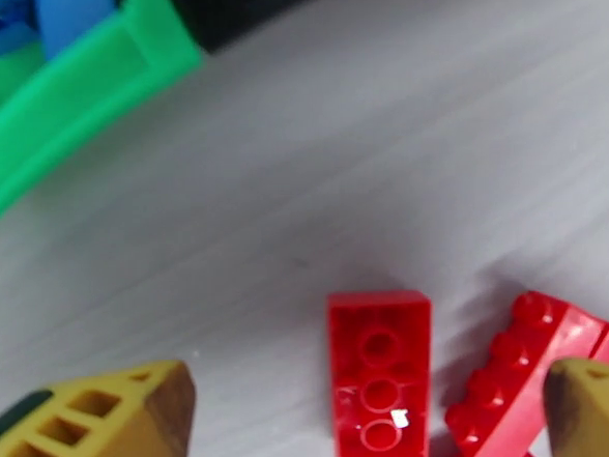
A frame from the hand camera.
### The gripper needs to line up with the flat red brick; what side-to-side move does that take? Use cm.
Right 0.4 cm.

### Along the gripper's pointing direction, would the flat red brick lie beyond a 4 cm advance? Write 1 for yes and 0 for no.
0

